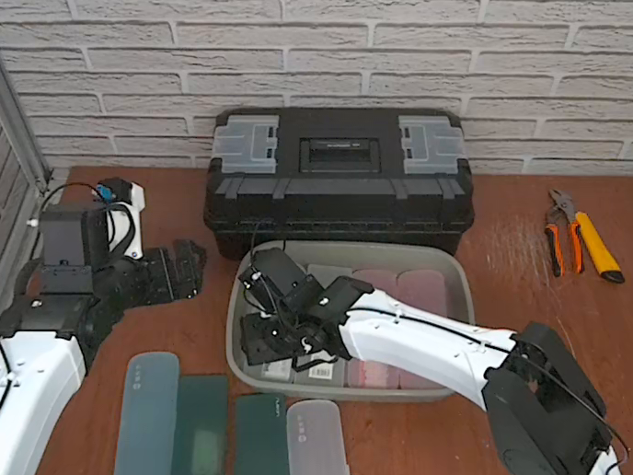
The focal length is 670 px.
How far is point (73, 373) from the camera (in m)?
0.564
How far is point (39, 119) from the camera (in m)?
1.178
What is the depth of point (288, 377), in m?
0.950
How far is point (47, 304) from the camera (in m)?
0.592
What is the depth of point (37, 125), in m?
1.185
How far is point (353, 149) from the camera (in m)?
1.025
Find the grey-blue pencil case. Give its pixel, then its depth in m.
(146, 433), 0.906 m
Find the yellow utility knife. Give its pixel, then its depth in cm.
(608, 269), 109.1 cm
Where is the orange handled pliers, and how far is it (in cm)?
(565, 208), 118.5 cm
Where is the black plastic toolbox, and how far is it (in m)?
(287, 175), 0.987 m
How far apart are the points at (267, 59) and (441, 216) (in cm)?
38.2
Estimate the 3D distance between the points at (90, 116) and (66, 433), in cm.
55.1
